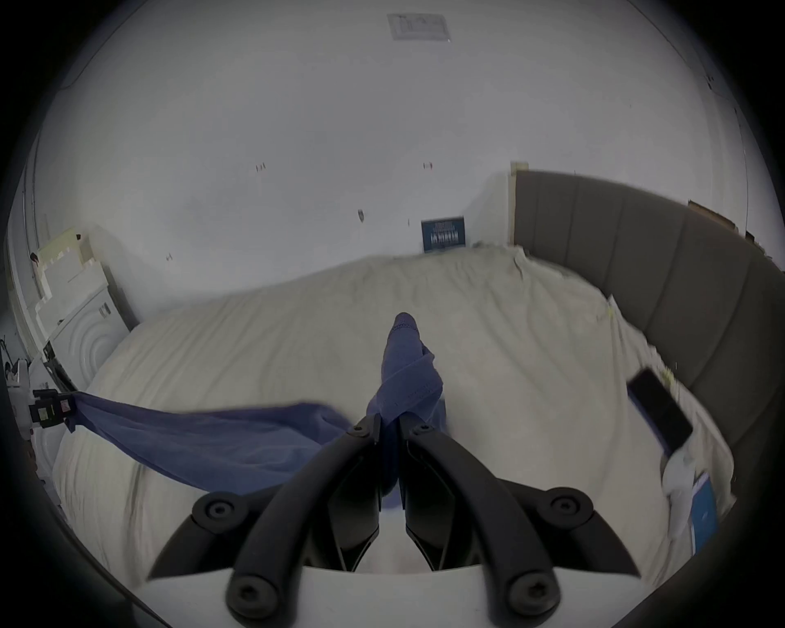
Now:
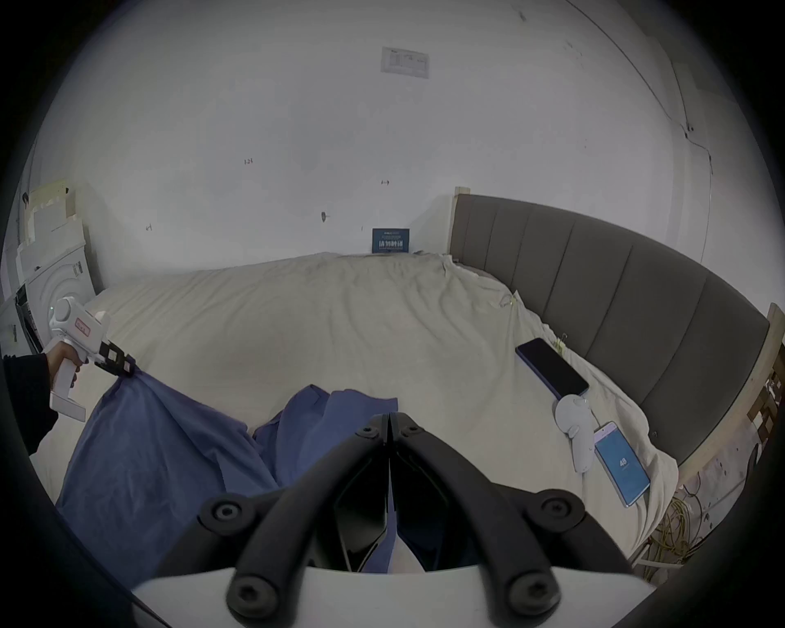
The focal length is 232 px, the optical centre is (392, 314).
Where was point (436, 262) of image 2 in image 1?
[505, 258]
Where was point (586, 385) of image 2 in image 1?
[691, 429]
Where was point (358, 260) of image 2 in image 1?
[411, 264]
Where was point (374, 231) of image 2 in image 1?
[423, 224]
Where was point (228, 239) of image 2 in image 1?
[257, 257]
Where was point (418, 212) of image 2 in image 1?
[471, 197]
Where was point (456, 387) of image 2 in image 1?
[569, 465]
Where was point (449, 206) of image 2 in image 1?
[505, 185]
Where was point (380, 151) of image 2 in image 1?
[415, 130]
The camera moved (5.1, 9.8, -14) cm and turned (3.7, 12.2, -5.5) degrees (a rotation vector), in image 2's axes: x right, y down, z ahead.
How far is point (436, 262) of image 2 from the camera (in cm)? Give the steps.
Match in image 1: (505, 258)
Lens distortion: too large to triangulate
Depth: about 89.5 cm
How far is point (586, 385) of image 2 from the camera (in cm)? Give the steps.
Match in image 1: (691, 429)
Lens distortion: too large to triangulate
Depth: about 32.8 cm
